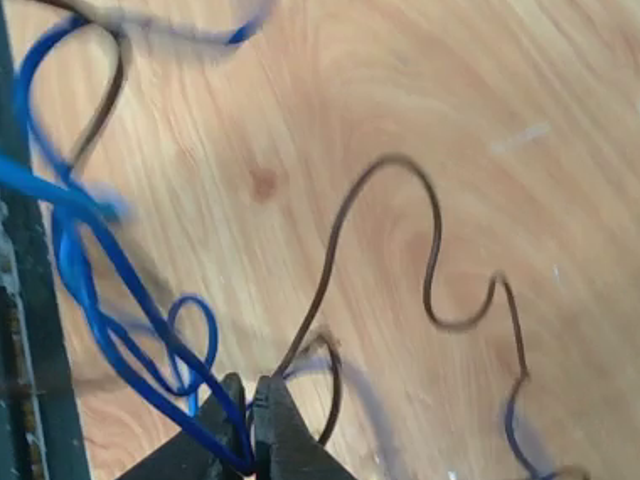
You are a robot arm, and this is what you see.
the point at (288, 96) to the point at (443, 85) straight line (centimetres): 7.0
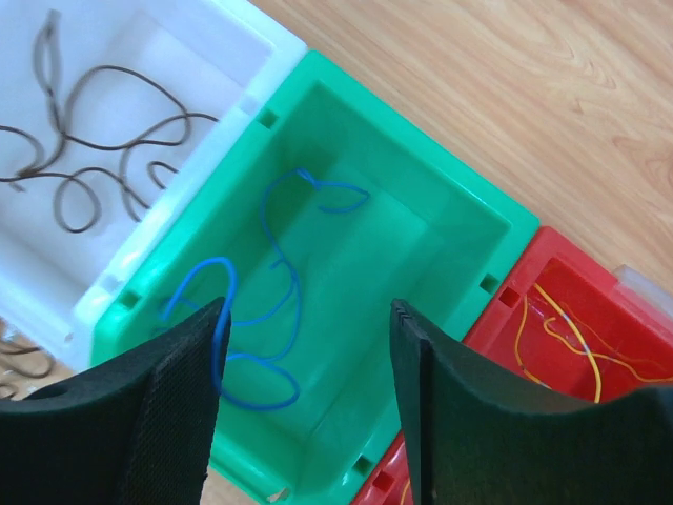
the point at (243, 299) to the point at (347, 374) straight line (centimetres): 7.2
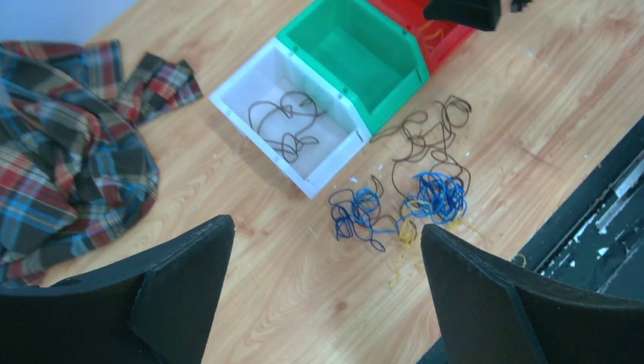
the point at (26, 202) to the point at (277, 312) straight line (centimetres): 35.9
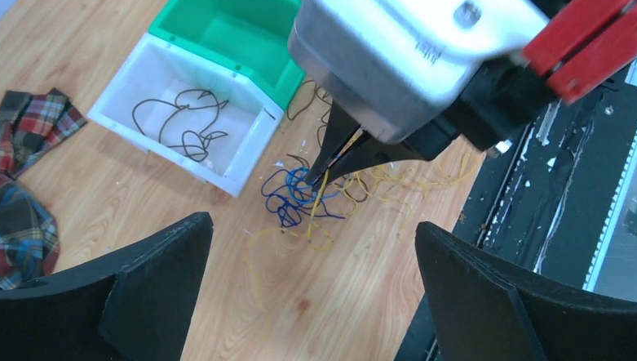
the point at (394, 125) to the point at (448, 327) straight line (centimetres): 6.7
